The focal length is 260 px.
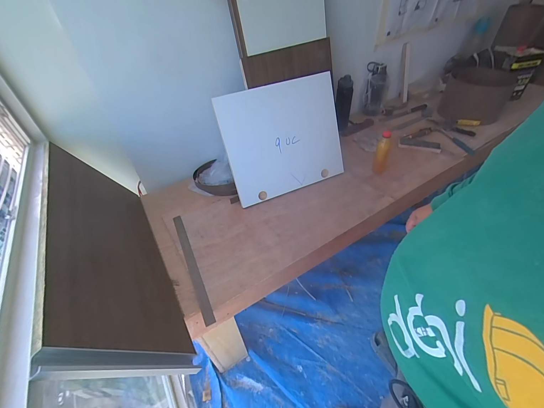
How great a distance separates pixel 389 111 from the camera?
1.48 meters

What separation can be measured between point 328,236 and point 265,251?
8.62 inches

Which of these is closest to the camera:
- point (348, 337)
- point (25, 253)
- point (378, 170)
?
point (25, 253)

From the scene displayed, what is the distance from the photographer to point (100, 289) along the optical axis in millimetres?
541

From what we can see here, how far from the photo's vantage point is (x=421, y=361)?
28.9 centimetres

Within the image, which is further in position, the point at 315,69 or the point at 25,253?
the point at 315,69

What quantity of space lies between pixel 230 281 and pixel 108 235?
0.36 m

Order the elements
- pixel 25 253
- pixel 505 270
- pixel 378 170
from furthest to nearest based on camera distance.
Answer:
pixel 378 170, pixel 25 253, pixel 505 270

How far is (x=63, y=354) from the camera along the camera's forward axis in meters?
0.40

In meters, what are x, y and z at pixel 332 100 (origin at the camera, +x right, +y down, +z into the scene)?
(0.227, -0.385, 0.977)

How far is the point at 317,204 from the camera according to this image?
40.33 inches

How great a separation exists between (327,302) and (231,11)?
1.29m

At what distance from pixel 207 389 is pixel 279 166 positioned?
0.99m

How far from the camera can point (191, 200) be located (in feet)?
3.48

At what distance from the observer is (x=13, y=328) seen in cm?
40.7

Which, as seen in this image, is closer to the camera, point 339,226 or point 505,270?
point 505,270

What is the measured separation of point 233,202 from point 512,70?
5.302 feet

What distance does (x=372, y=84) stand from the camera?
1.35 meters

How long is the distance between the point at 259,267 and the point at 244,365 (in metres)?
0.66

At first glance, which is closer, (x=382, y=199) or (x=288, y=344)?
(x=382, y=199)

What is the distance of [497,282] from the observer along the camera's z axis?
0.19 m

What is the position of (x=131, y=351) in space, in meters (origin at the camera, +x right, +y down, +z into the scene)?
(-0.266, 0.278, 0.494)

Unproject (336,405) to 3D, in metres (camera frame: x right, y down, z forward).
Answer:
(0.260, 0.815, 1.059)
